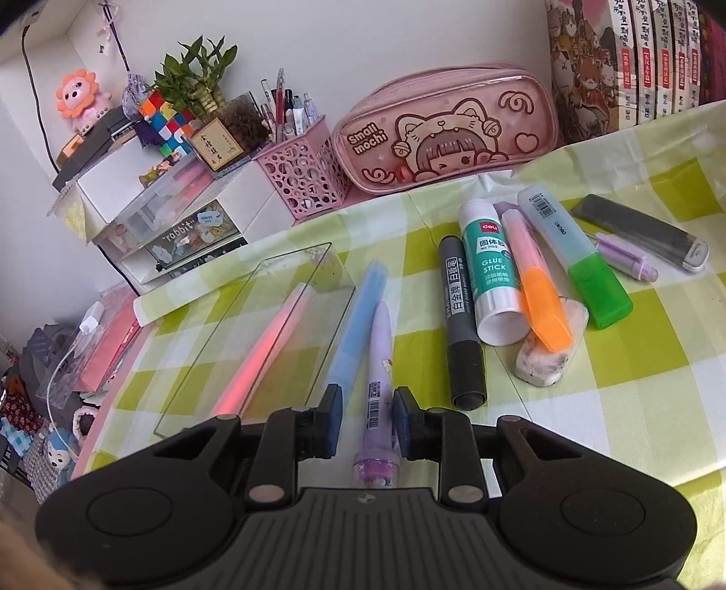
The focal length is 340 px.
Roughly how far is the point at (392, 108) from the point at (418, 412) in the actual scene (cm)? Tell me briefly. The straight-line distance between the point at (392, 108) and the point at (418, 412) is 27.5 cm.
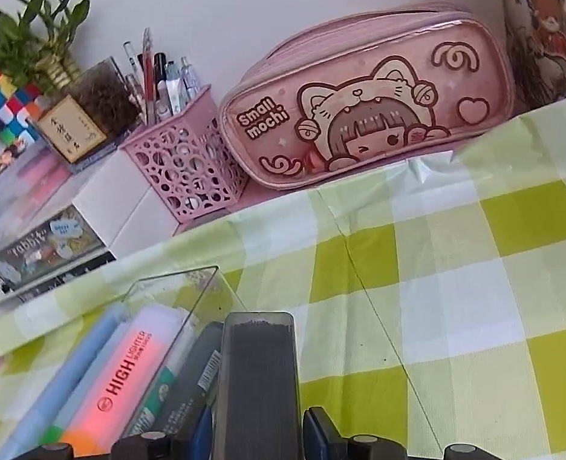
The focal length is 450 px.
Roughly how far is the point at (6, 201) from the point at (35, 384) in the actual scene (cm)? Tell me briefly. The straight-line distance between the point at (6, 201) and the point at (35, 384) is 16.5 cm.
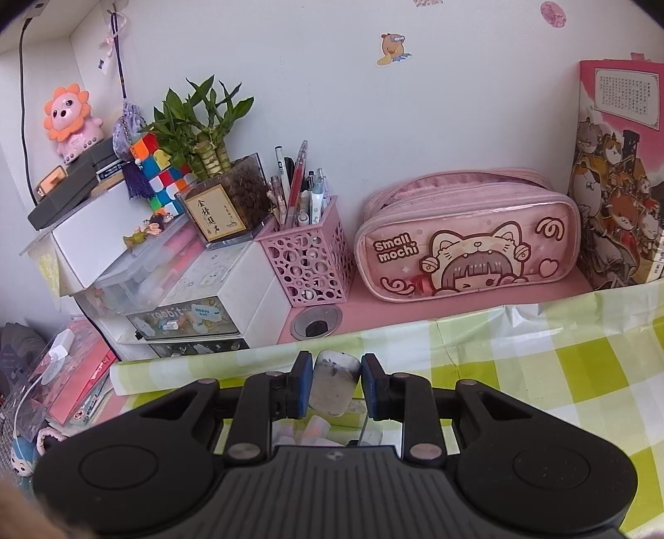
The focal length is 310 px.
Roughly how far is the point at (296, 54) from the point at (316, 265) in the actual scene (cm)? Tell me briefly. The straight-line distance between the point at (296, 54) and the point at (316, 265) is 23.0 cm.
